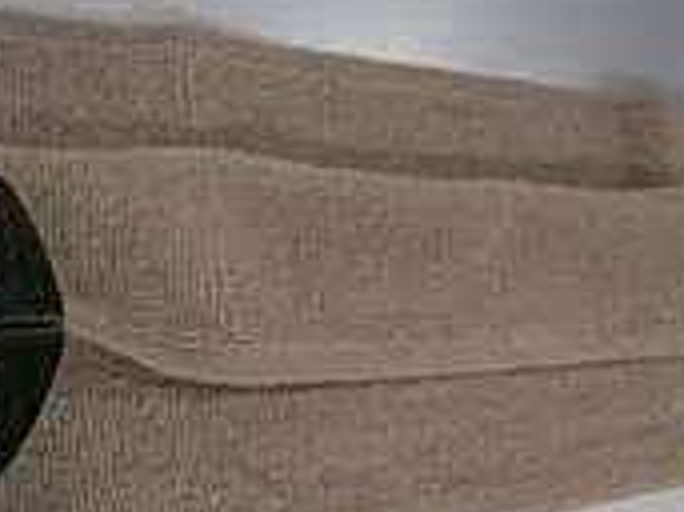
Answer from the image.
Query: Checking: how far is the brown towel at pixel (454,274) from my camera right now? (Unit: mm)
Result: Looks like 279 millimeters.
Query: Range to pixel (622,334)? (Unit: mm)
Result: It's 315 millimeters away.
Query: What is the depth value of pixel (514,354)? (Unit: mm)
Result: Pixel (514,354) sits about 290 millimeters away.
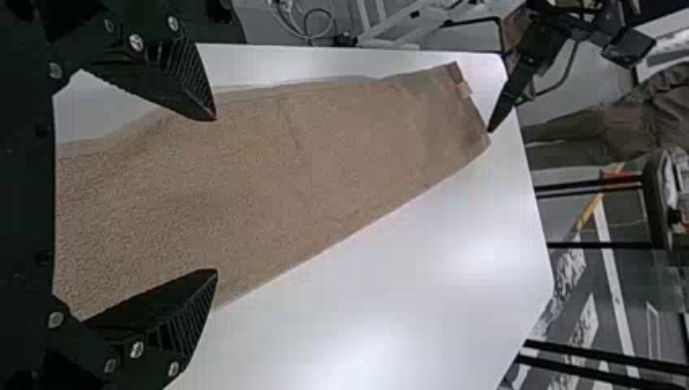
Query: Checking: how far is pixel (662,179) from my camera right now? (Unit: mm)
Result: Looks like 1578 millimeters.
Query: Range to pixel (424,257)? (Unit: mm)
Result: It's 513 millimeters away.
Query: What is the depth value of the towel at pixel (324,171)? (Unit: mm)
Result: The towel at pixel (324,171) sits about 388 millimeters away.
